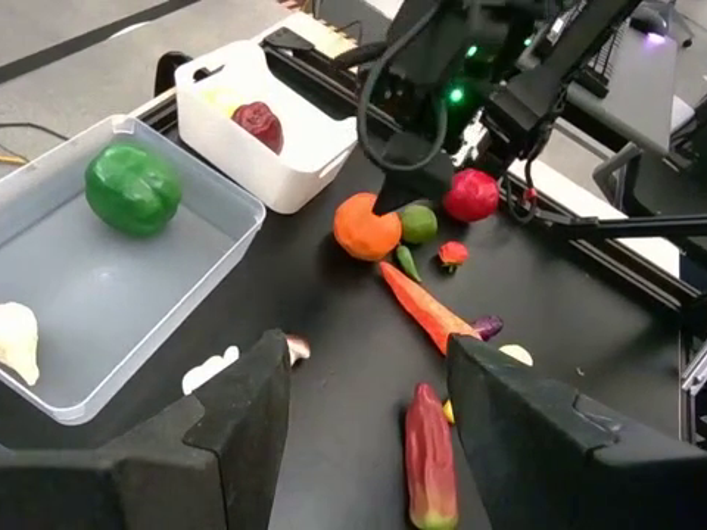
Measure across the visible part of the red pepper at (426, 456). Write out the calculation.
Actual size ≈ 4.1 cm
Opposite edges: (406, 458), (453, 455)
Apparent size = √((453 − 406)² + (458 − 455)²) = 47 px
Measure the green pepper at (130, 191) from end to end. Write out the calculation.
Actual size ≈ 7.7 cm
Opposite edges: (112, 226), (151, 153)
Apparent size = √((151 − 112)² + (226 − 153)²) = 83 px
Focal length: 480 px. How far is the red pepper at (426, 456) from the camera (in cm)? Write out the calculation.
Depth = focal length × actual size ÷ apparent size = 480 × 4.1 ÷ 47 = 41.9 cm
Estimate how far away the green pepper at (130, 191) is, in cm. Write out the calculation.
Depth = focal length × actual size ÷ apparent size = 480 × 7.7 ÷ 83 = 44.5 cm
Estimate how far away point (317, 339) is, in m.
0.482
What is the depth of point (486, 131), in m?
0.684
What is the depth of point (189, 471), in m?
0.051
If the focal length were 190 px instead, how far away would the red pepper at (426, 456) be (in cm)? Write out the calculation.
Depth = focal length × actual size ÷ apparent size = 190 × 4.1 ÷ 47 = 16.6 cm
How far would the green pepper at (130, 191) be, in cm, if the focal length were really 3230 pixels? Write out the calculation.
Depth = focal length × actual size ÷ apparent size = 3230 × 7.7 ÷ 83 = 299.7 cm
